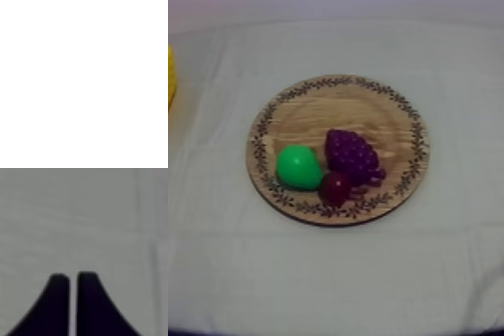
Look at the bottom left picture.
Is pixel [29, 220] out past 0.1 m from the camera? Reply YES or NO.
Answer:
YES
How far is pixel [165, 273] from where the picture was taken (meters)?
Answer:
around 0.337 m
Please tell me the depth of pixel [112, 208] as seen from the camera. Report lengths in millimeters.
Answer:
around 365 mm
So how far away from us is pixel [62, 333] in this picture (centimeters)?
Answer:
around 8.4 cm
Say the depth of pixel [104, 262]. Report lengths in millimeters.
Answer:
around 328 mm
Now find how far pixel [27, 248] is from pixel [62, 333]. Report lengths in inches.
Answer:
around 9.2 in
